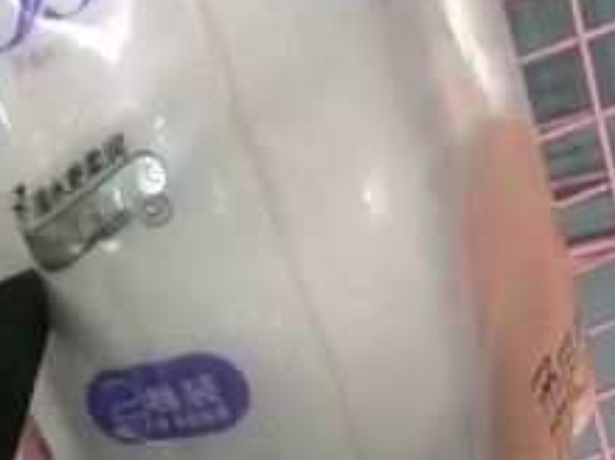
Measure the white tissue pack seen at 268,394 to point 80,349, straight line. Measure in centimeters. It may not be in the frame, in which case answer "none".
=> 3cm.
